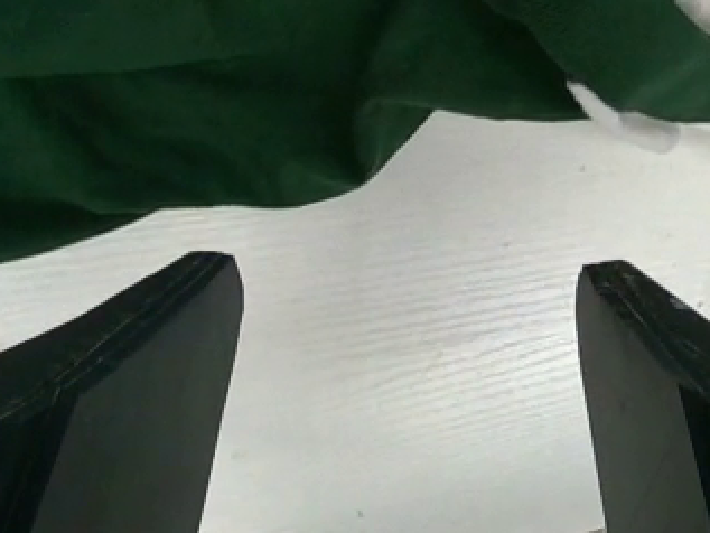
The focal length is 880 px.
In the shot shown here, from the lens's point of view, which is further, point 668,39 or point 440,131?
point 440,131

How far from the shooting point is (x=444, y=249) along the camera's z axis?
0.963 ft

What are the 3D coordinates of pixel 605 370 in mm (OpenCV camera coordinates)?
(37, 15, 129)

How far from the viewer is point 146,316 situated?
112mm

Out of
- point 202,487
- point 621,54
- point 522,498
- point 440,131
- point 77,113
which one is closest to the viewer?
point 202,487

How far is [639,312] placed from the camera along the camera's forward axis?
0.11m

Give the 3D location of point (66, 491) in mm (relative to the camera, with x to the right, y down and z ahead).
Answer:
(-27, 21, 87)

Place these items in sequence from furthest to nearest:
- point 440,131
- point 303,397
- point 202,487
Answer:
point 303,397 → point 440,131 → point 202,487

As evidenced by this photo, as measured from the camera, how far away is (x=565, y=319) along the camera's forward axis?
0.32 meters

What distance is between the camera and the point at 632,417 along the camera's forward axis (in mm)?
113

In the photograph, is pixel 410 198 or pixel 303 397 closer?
pixel 410 198

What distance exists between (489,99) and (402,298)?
3.98 inches

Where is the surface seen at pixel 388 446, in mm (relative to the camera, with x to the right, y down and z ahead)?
(13, 65, 331)

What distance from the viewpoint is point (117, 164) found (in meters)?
0.23

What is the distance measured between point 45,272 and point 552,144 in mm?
162

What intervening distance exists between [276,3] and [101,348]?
136 millimetres

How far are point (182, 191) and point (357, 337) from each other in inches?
3.46

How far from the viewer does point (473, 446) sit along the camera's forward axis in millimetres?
339

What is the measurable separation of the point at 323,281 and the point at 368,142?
0.07m

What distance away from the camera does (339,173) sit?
0.24 m

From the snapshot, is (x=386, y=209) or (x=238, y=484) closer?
(x=386, y=209)

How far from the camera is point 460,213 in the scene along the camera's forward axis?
11.33 inches

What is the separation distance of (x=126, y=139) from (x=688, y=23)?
144mm
